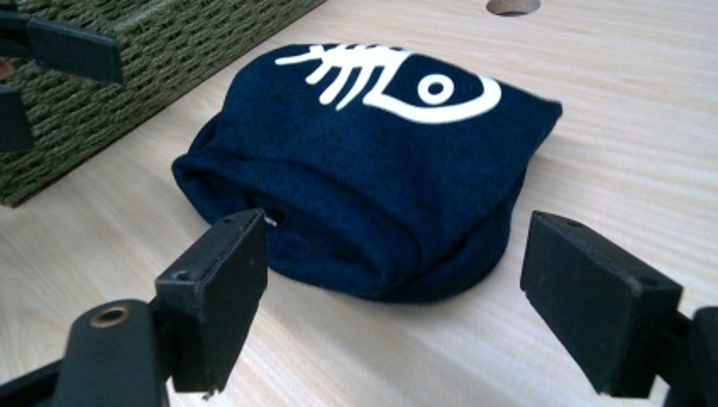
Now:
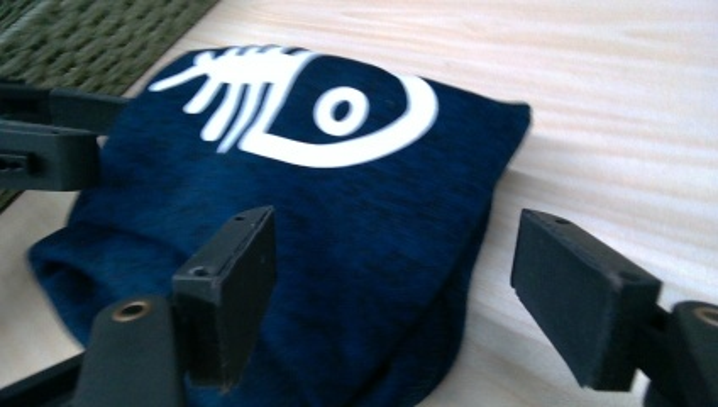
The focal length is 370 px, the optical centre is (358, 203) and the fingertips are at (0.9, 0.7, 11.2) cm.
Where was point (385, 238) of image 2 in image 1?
[466, 164]
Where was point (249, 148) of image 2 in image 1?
[372, 102]
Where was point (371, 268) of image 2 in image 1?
[456, 182]
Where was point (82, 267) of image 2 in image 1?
[224, 173]
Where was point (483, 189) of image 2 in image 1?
[533, 142]
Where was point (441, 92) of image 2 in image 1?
[503, 86]
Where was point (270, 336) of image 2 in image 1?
[392, 206]
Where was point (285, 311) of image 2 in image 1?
[403, 195]
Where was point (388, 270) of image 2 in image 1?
[469, 182]
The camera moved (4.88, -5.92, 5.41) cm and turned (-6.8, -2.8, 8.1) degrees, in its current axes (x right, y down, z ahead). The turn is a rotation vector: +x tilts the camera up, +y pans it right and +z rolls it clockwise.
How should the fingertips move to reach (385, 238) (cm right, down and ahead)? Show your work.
Same point in image 1: (466, 164)
Lens distortion: small
Corrected for the turn = (466, 164) rotated by (6.8, 2.8, -8.1) degrees = (479, 101)
Parallax in y = 101 - 238 = -137 px
Pixels from centre = 101 - 203 = -102 px
Depth = (focal length * move down - pixels from centre * move ahead) / parallax = (370 * (-5.92) - (-102) * 5.41) / (-137) = (-2190.4 - (-551.82)) / (-137) = -1638.58 / (-137) = 12.0 cm
Right of the camera = (x - centre x) * depth / focal length = (385 - 358) * 12.0 / 370 = 0.9 cm
Down from the camera = (y - centre y) * depth / focal length = (238 - 203) * 12.0 / 370 = 1.1 cm
From the fingertips = (right, down, depth) - fingertips = (0.9, 1.1, 12.0) - (0.9, 0.7, 11.2) = (0.0, 0.4, 0.8) cm
Would closing now pinch that exact spot? maybe
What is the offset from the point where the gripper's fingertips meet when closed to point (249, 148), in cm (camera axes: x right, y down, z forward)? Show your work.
Same point in image 1: (372, 102)
Lens distortion: small
Corrected for the turn = (372, 102) rotated by (6.8, 2.8, -8.1) degrees = (373, 51)
Parallax in x = 373 - 249 = 124 px
Pixels from centre = 373 - 358 = 15 px
Depth = (focal length * move right - pixels from centre * move ahead) / parallax = (370 * 4.88 - 15 * 5.41) / 124 = (1805.6 - 81.15) / 124 = 1724.45 / 124 = 13.9 cm
Right of the camera = (x - centre x) * depth / focal length = (249 - 358) * 13.9 / 370 = -4.1 cm
Down from the camera = (y - centre y) * depth / focal length = (148 - 203) * 13.9 / 370 = -2.1 cm
From the fingertips = (right, down, depth) - fingertips = (-4.1, -2.1, 13.9) - (0.9, 0.7, 11.2) = (-5.0, -2.8, 2.7) cm
Would closing now pinch that exact spot? no
